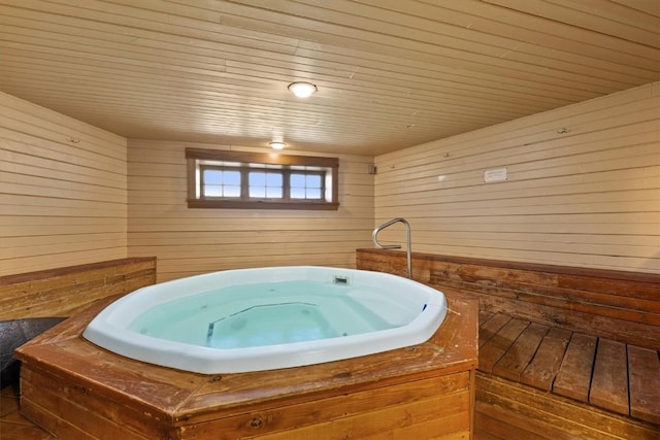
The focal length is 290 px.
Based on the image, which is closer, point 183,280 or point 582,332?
point 582,332

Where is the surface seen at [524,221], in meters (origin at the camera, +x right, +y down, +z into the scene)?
(1.77, 0.01, 2.67)

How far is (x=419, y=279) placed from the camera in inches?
124

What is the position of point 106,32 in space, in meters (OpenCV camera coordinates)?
(-1.10, -0.93, 1.45)

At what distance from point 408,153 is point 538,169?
1.48 metres

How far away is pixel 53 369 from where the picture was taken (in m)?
1.02

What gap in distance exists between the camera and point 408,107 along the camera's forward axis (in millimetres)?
2459

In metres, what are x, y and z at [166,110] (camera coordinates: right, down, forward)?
(-1.39, -0.93, 2.49)

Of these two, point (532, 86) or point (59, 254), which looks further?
point (59, 254)

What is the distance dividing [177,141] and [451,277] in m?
3.35

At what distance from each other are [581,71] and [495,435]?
2.15 meters

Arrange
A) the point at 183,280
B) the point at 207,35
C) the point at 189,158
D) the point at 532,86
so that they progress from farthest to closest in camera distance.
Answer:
the point at 189,158 → the point at 183,280 → the point at 532,86 → the point at 207,35

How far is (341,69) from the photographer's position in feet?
6.00

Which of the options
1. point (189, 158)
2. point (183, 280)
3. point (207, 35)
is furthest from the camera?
point (189, 158)

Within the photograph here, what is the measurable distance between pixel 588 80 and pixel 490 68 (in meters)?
0.74

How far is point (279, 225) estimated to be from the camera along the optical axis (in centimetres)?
380

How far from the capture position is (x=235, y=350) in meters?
0.98

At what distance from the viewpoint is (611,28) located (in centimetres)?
143

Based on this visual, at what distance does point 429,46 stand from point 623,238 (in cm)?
201

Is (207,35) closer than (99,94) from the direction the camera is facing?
Yes

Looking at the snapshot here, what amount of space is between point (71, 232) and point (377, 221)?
338cm

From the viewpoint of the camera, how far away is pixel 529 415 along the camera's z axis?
1.45 m

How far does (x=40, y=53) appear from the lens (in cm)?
162
